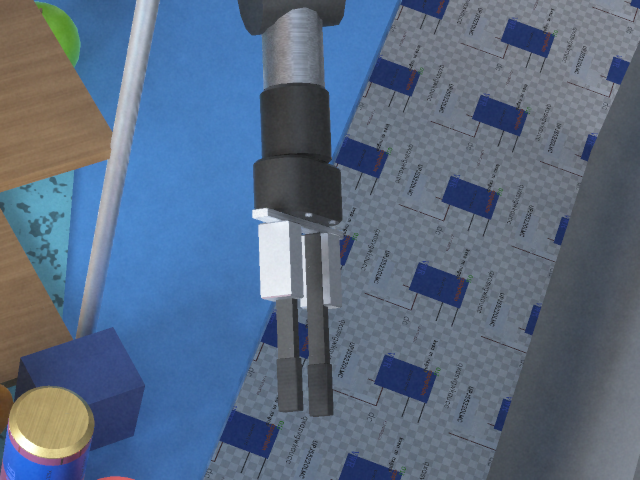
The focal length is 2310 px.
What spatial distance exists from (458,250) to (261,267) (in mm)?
1380

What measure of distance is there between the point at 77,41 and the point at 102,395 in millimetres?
332

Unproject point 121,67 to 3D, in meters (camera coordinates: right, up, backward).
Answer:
(-0.154, 0.134, -1.793)

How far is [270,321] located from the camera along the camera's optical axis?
9.085 feet

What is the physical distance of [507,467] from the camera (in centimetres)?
242.1

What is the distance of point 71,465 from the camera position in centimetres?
143.3

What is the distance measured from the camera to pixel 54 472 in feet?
4.698

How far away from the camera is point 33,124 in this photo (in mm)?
1427

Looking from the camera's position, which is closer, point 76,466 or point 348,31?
point 76,466

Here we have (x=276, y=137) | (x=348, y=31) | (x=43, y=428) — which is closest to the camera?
(x=43, y=428)

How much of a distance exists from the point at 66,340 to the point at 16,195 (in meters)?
0.138

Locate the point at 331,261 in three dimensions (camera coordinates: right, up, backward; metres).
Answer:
(0.008, -0.015, -1.569)

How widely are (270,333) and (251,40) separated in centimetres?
96.2

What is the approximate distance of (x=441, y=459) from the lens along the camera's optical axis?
8.845 feet

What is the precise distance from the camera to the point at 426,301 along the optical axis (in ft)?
9.287

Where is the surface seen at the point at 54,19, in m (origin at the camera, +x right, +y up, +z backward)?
(-0.199, 0.165, -1.729)

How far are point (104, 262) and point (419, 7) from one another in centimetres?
166.9

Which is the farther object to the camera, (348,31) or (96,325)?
(348,31)

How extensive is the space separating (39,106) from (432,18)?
1728mm

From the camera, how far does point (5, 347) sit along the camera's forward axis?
63.15 inches

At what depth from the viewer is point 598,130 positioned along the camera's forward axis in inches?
120.22

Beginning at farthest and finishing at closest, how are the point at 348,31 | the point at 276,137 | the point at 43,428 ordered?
the point at 348,31
the point at 276,137
the point at 43,428

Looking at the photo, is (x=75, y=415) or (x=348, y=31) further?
(x=348, y=31)
